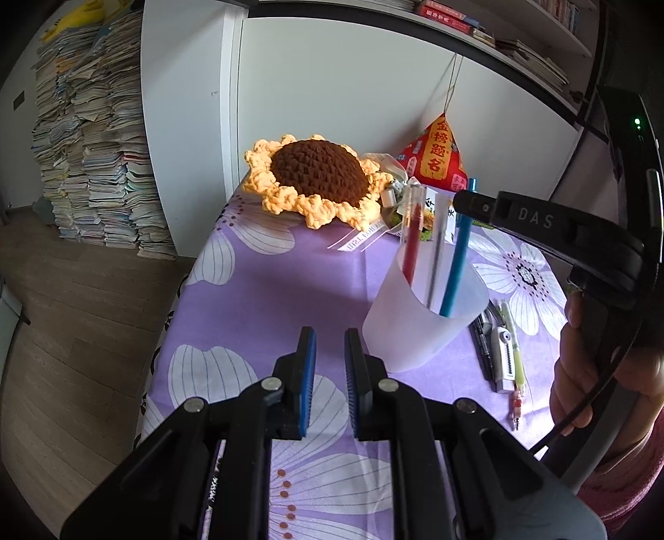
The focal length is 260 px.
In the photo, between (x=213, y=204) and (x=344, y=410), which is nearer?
(x=344, y=410)

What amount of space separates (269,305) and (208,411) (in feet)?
0.577

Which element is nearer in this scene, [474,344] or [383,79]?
[474,344]

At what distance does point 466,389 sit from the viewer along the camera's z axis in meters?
0.203

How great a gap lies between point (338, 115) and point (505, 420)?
2.160 ft

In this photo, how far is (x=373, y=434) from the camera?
67mm

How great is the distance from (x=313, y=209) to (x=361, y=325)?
0.132 m

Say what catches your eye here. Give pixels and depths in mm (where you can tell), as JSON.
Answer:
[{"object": "loose stationery", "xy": [504, 353], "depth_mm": 219}, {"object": "blue pen", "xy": [457, 258]}, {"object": "cup", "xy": [419, 316], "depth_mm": 158}, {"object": "clear pen", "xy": [438, 245]}]

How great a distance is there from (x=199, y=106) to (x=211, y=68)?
10.1 centimetres

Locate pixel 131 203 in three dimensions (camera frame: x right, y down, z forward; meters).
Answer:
(-0.754, -0.252, 0.704)

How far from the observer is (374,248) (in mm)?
312

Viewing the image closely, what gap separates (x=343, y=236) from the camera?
0.308 meters

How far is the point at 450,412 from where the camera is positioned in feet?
0.218

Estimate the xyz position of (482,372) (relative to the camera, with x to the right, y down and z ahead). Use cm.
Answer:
(15.5, 10.5, 21.7)

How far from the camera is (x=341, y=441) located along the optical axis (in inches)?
6.43

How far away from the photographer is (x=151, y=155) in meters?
0.511

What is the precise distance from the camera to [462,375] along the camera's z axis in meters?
0.213

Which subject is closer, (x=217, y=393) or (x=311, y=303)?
(x=217, y=393)
